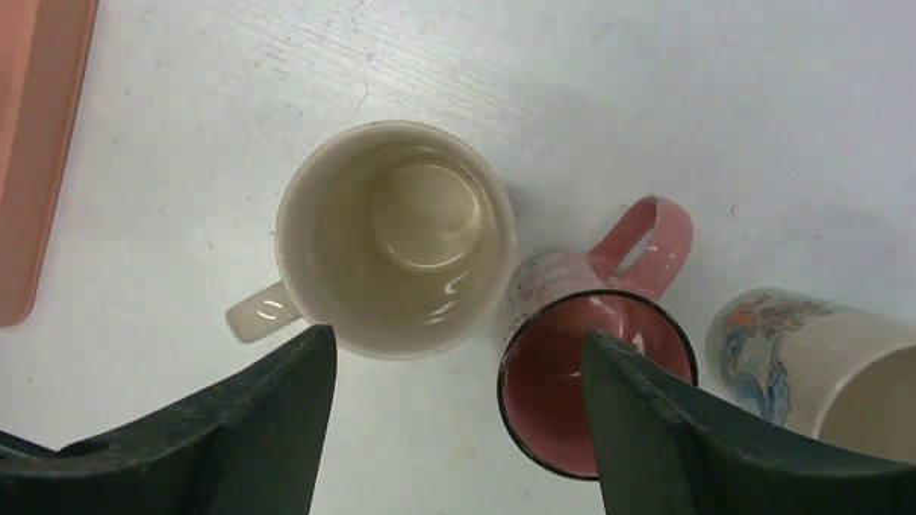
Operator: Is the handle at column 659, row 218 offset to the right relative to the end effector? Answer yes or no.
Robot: yes
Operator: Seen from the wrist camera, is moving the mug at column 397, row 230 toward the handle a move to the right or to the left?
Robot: right
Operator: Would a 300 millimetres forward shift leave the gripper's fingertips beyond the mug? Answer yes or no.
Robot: yes
